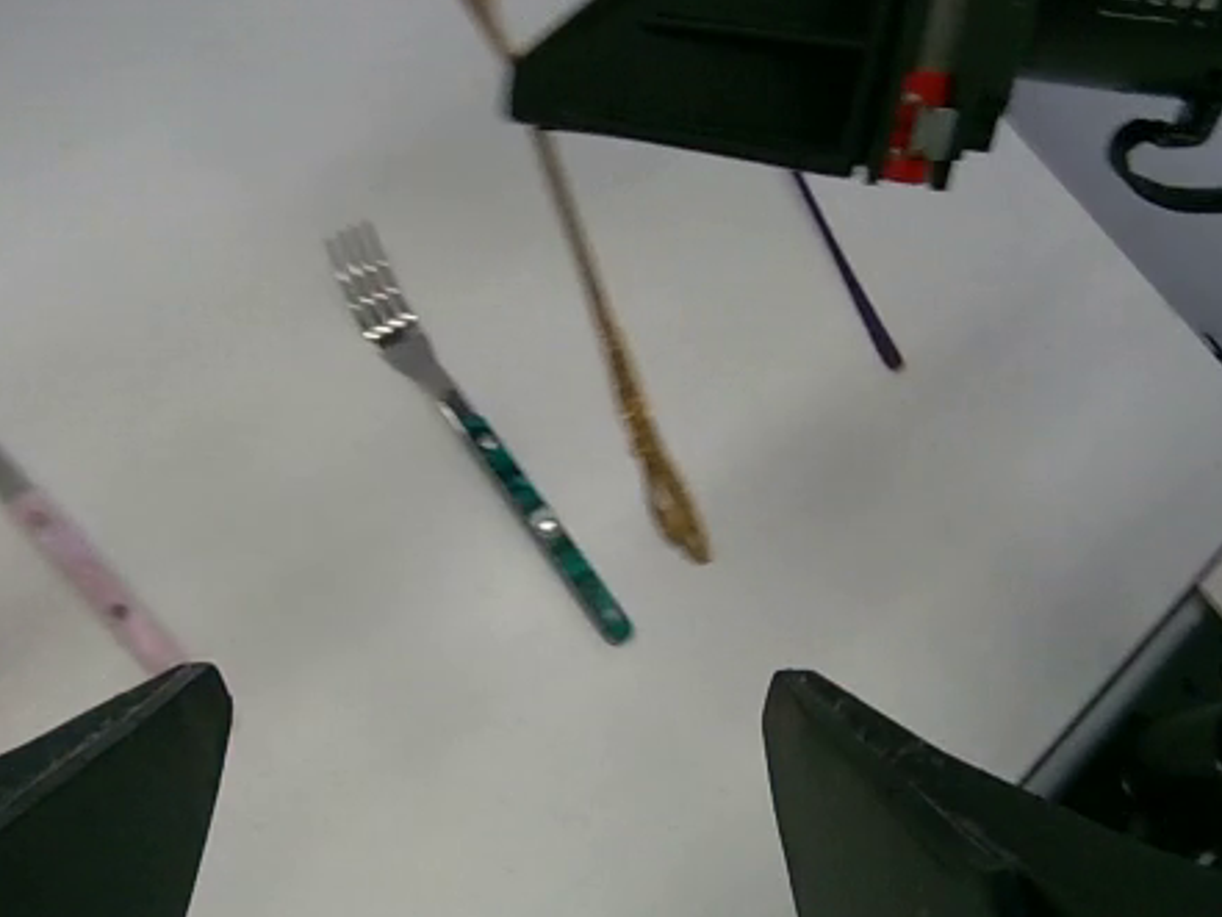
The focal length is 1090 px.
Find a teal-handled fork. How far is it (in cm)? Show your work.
Position in the image: (383, 314)
Edge pixels: (338, 236), (596, 630)
Span in pixels = √((596 − 338)² + (630 − 236)²) = 471 px
Actual span ≈ 21.1 cm
Depth = focal length × actual span ÷ span in pixels = 1090 × 21.1 ÷ 471 = 48.8 cm
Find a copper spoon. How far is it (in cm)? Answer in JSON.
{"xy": [671, 513], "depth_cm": 48.6}
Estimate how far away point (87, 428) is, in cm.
42.5
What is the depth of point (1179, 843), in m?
0.476
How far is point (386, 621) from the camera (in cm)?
43.4
